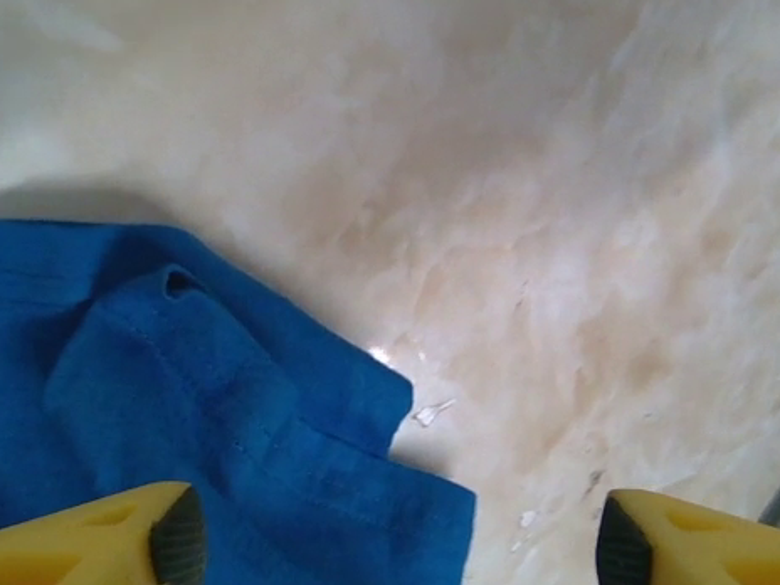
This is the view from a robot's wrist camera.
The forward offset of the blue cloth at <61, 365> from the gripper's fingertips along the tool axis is 0.048 meters.
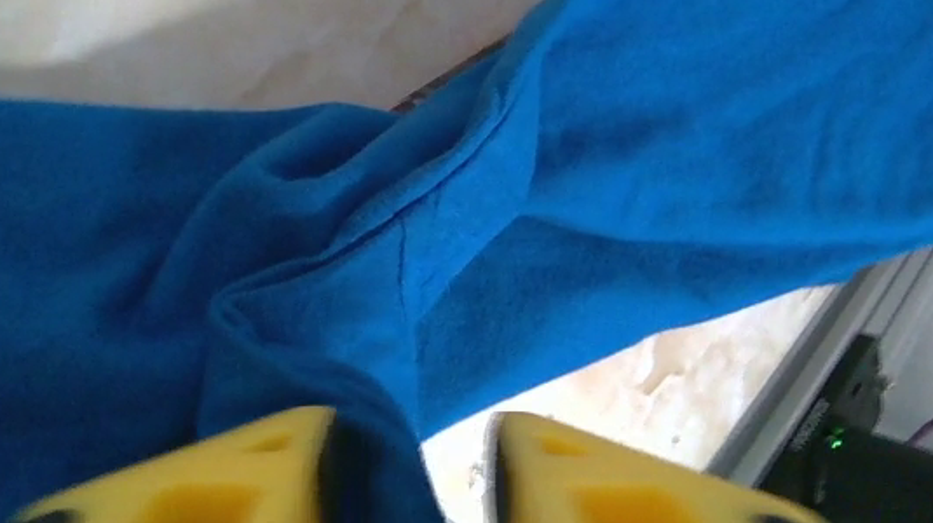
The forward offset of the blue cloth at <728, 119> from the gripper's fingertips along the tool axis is 0.112 meters.
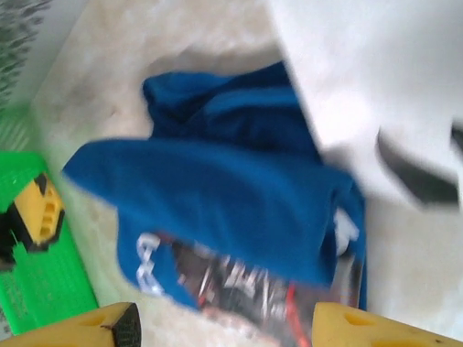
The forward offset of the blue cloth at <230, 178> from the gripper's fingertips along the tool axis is 0.127 meters.
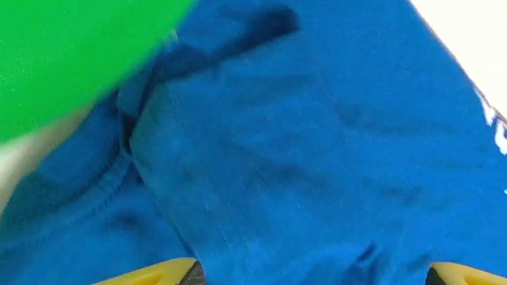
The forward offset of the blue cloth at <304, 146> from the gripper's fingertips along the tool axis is 0.102 meters.
